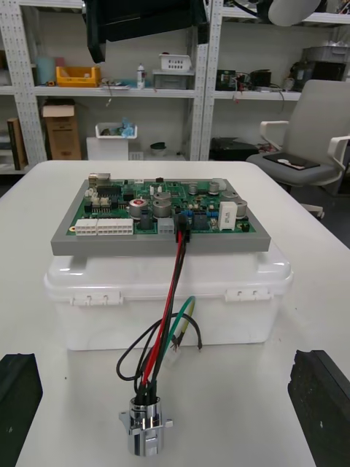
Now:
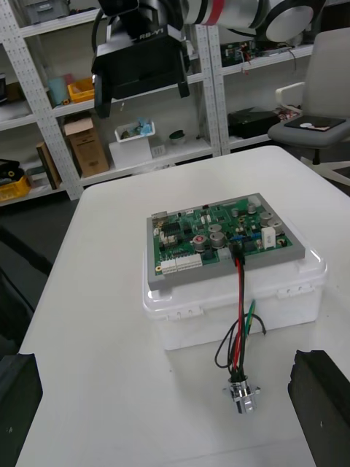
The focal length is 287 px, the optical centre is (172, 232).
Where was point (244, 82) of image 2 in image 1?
[233, 112]
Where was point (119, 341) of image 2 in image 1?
[10, 329]
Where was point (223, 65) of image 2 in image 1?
[216, 88]
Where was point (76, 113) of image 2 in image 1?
[59, 98]
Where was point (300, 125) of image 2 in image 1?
[278, 160]
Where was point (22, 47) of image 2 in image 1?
[16, 14]
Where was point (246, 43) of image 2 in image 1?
[242, 74]
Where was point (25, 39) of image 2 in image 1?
[21, 6]
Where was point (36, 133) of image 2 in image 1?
[11, 107]
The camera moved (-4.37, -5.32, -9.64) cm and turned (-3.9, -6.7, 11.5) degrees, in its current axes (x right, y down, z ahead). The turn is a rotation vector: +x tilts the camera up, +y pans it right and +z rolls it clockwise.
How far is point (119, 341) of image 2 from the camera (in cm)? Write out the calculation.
Same point in image 1: (10, 329)
Lens distortion: small
Without the rotation = (10, 329) rotated by (3.9, 6.7, -11.5) degrees = (73, 328)
Parallax in x = 73 − 119 = -46 px
Pixels from centre = 73 − 172 = -99 px
Depth = (focal length × move right − pixels from centre × move ahead) ÷ parallax = (287 × (-4.37) − (-99) × (-9.64)) ÷ (-46) = (-1254.19 − 954.36) ÷ (-46) = -2208.55 ÷ (-46) = 48.0 cm
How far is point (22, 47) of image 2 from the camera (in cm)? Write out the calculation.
Same point in image 1: (16, 14)
Lens distortion: too large to triangulate
Estimated depth ≈ 203.3 cm
